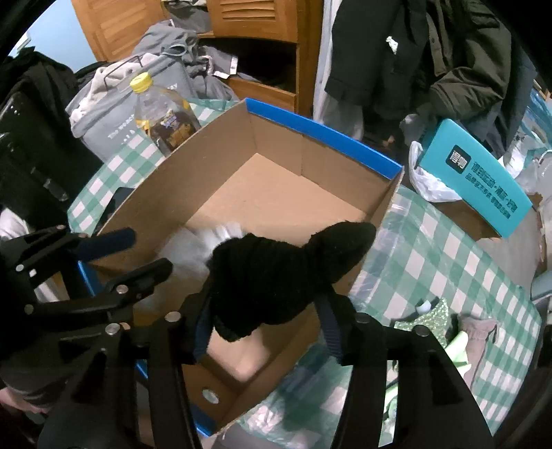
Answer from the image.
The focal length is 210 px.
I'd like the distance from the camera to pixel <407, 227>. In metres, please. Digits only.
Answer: 0.259
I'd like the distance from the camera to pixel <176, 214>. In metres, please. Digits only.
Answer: 0.278
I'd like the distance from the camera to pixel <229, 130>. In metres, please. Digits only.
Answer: 0.274
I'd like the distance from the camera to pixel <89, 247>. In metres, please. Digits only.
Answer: 0.113
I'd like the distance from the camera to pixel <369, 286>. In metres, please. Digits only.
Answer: 0.232
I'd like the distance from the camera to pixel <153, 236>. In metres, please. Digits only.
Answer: 0.261
